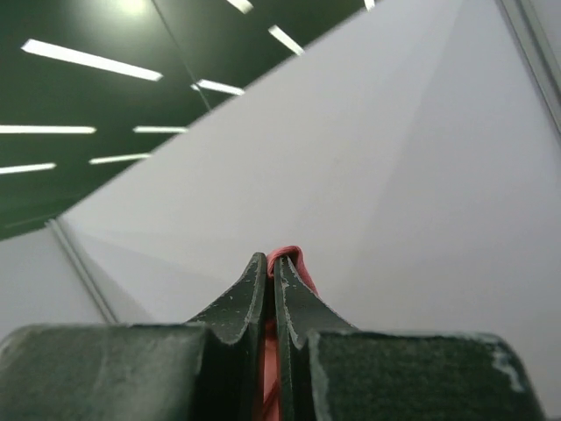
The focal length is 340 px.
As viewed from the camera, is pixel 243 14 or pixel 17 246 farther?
pixel 243 14

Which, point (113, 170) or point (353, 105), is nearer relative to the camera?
point (353, 105)

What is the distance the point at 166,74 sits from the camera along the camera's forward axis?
106.85 inches

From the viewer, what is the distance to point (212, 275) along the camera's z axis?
0.901 meters

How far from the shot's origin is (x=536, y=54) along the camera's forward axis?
0.592 meters

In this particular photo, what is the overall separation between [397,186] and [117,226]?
2.454 ft

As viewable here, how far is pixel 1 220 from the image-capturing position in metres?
2.855

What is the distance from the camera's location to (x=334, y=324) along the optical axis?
3.02 inches

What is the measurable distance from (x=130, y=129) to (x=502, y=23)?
3.096 meters

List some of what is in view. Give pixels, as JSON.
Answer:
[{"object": "pink t-shirt", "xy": [294, 256]}]

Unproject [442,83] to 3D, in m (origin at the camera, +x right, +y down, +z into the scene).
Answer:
(0.310, -0.248, 0.652)

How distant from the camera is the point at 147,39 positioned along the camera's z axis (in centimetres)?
238.8

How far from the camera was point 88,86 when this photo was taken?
8.513ft

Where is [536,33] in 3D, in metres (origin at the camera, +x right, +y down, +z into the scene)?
(0.437, -0.307, 0.582)

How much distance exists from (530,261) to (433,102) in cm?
37.1

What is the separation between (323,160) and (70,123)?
9.247ft

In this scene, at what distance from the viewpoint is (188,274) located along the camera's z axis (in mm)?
923

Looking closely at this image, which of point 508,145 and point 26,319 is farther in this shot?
point 26,319
